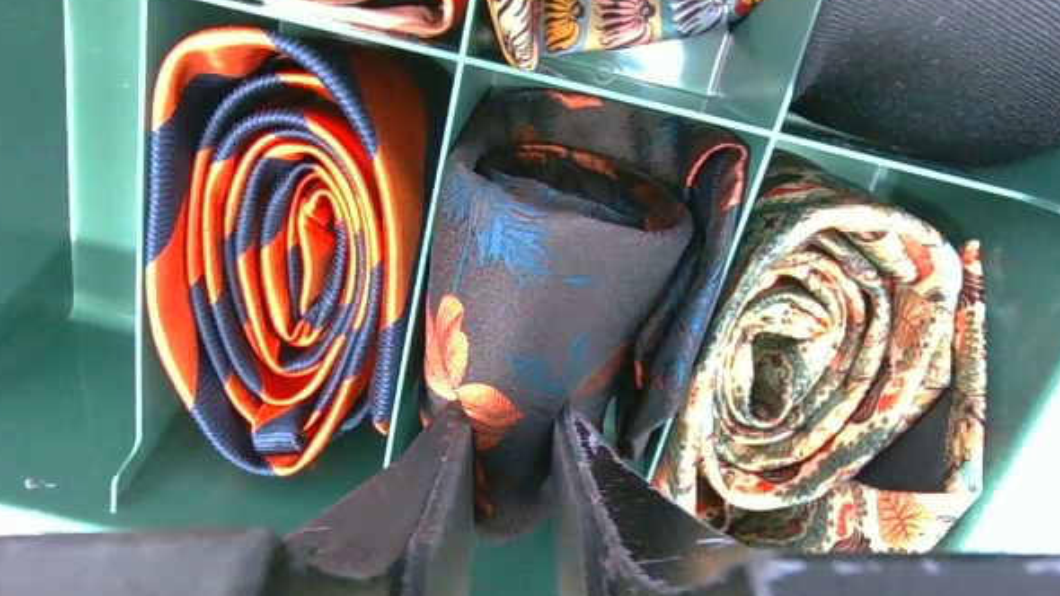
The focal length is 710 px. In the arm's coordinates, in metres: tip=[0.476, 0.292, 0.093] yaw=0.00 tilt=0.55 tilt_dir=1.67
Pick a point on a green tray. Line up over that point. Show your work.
Green tray: at (60, 426)
Spot straight below the gripper: (512, 413)
Error right in the image ≈ -0.116 m
Error up in the image ≈ -0.016 m
Image right, in the arm's axes = (cos(yaw), sin(yaw)) = (cos(0.00), sin(0.00)) = (1.000, 0.000)
Image up, in the arm's axes = (-sin(yaw), cos(yaw)) = (0.000, 1.000)
Move = error right · image right + error up · image up = -0.116 · (1.000, 0.000) + (-0.016) · (0.000, 1.000) = (-0.116, -0.016) m
New position = tip + move = (0.476, 0.292) + (-0.116, -0.016) = (0.360, 0.276) m
Distance to move = √((-0.116)² + (-0.016)²) = 0.117 m
Lined up to begin with (within 0.02 m)? 0.117 ≥ 0.02, so no
